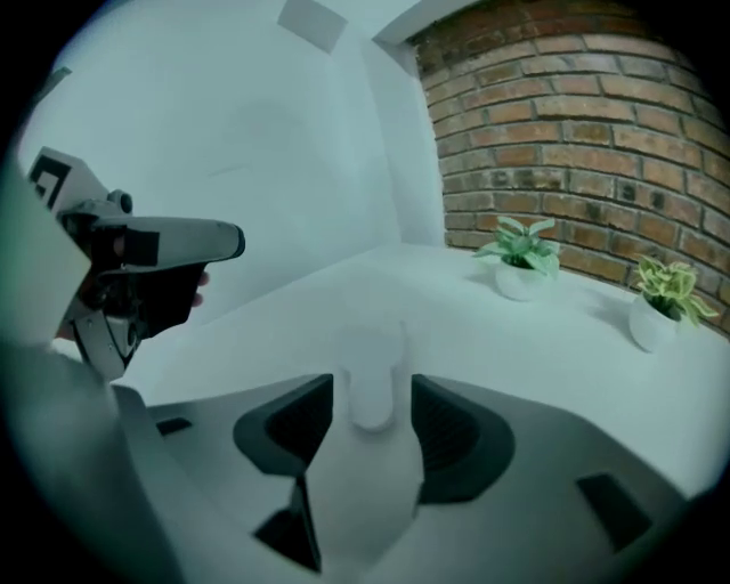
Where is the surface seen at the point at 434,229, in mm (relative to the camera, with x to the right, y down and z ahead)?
(205, -204, 539)

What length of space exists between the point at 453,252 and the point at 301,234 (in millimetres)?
385

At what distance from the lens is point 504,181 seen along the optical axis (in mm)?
338

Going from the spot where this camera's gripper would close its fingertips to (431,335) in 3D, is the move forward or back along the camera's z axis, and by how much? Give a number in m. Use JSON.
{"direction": "forward", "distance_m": 0.057}

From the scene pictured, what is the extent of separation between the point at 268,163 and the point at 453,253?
495 millimetres

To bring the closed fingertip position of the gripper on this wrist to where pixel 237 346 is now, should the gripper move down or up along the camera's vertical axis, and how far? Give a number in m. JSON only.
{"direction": "down", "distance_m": 0.027}

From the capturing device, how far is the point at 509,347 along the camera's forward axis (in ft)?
0.41

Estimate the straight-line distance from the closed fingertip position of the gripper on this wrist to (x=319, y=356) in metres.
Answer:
0.08

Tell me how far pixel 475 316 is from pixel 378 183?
1.423 ft

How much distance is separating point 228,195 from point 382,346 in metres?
0.47

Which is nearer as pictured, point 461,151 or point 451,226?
point 461,151

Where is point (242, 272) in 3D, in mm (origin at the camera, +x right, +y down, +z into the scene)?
(-324, -47, 367)

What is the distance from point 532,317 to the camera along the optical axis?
0.14 meters

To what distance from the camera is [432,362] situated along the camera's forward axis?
137 millimetres

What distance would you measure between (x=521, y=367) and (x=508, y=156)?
1.623 ft

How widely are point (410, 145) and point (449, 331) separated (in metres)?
0.51

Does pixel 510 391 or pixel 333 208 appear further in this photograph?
pixel 333 208

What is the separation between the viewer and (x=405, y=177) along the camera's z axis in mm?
422

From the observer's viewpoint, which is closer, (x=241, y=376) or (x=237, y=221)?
(x=241, y=376)

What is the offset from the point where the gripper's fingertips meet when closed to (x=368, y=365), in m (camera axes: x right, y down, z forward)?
(0.004, 0.015, 0.042)

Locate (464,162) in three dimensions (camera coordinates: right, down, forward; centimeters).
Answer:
(26.6, -37.0, 39.2)

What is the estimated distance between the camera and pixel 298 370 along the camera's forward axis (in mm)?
155

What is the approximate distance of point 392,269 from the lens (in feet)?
1.07

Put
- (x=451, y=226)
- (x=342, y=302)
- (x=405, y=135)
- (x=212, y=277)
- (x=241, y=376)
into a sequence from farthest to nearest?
(x=451, y=226)
(x=405, y=135)
(x=212, y=277)
(x=342, y=302)
(x=241, y=376)

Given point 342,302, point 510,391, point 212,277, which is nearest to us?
point 510,391

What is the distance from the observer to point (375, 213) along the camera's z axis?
1.642 feet

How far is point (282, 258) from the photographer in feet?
1.39
